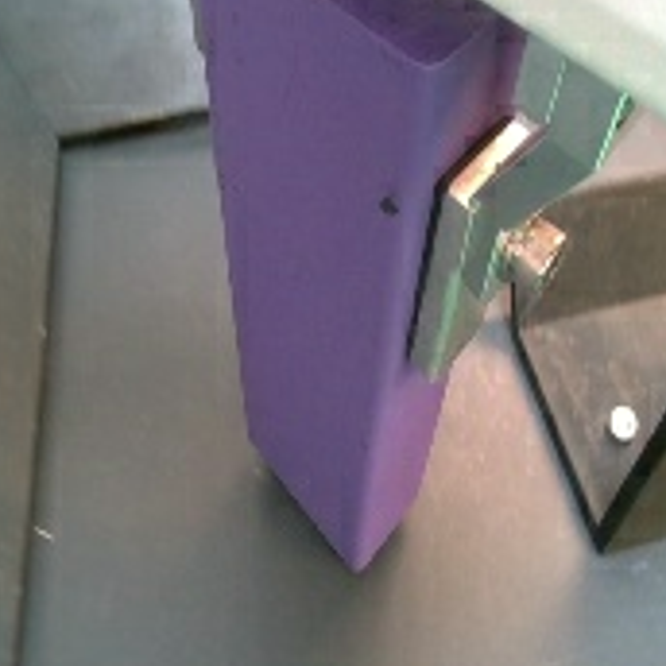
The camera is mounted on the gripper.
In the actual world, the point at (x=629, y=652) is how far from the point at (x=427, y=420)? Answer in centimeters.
roughly 9.4 cm

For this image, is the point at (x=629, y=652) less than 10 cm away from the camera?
no

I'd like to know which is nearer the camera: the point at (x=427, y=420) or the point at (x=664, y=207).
the point at (x=427, y=420)

